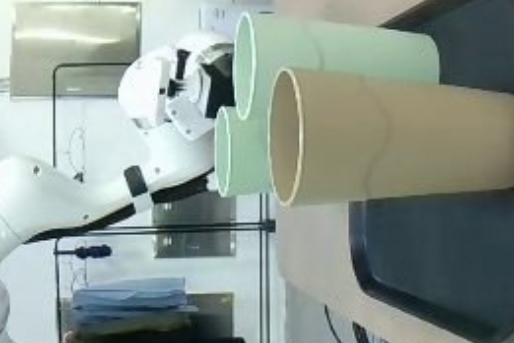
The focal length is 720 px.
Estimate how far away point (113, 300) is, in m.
4.395
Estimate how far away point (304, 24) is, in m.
0.534
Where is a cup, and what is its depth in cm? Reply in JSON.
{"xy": [355, 137], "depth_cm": 40.3}
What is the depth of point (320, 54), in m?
0.522
